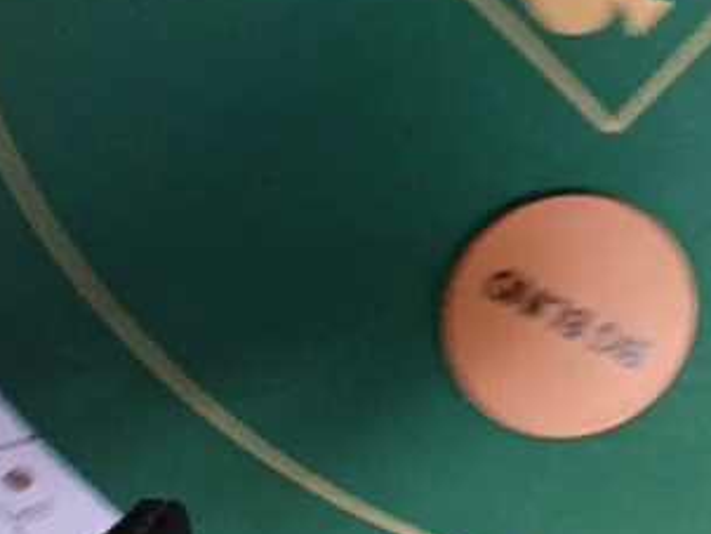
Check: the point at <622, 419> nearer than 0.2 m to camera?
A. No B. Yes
B.
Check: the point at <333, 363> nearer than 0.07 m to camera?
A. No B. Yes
A.
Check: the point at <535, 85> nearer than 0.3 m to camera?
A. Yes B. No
A.
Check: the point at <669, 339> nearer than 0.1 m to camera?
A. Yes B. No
B.
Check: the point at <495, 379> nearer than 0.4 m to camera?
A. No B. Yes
B.
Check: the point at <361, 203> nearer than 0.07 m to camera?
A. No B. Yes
A.
